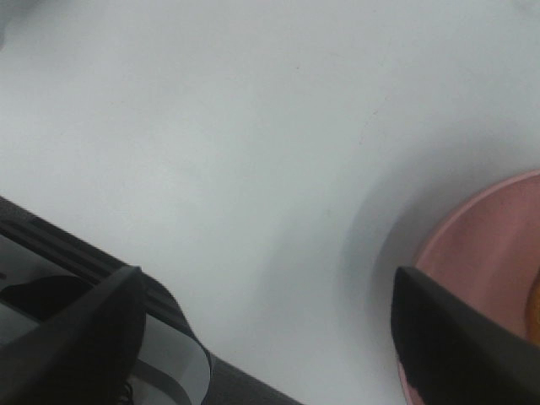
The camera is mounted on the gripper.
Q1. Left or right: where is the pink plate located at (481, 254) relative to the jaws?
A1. right

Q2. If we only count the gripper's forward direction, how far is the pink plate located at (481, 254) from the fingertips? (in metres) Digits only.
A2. 0.125

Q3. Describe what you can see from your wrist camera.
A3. A mostly bare, pale surface fills the view, with a round pink dish partly in view on the right that has something orange in it. Two dark gripper fingers reach in from the bottom, and something black and grey with shiny, curved parts is in the lower left corner.

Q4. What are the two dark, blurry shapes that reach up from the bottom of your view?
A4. The fingers of your gripper

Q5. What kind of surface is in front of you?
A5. It is a plain, smooth, white or pale grey surface, like a tabletop.

